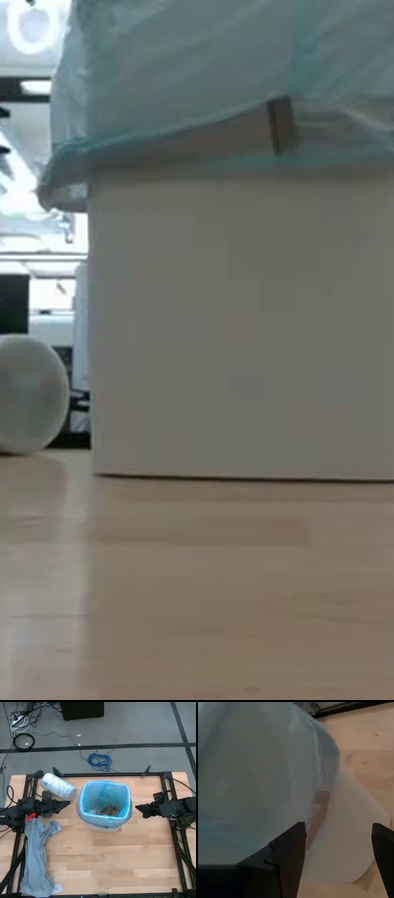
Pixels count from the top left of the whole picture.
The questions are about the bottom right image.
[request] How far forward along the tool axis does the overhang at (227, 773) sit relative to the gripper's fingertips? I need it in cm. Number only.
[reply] 3.0
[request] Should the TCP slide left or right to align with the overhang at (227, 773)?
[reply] left
